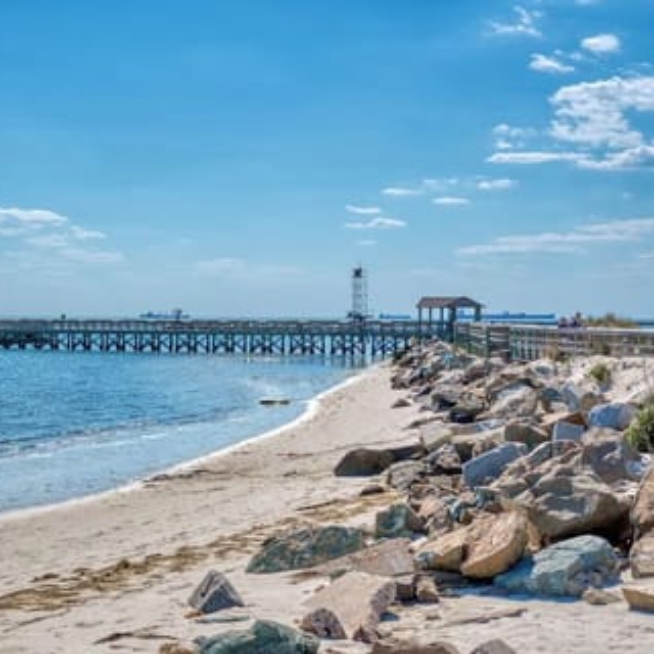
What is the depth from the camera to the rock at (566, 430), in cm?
1051.6
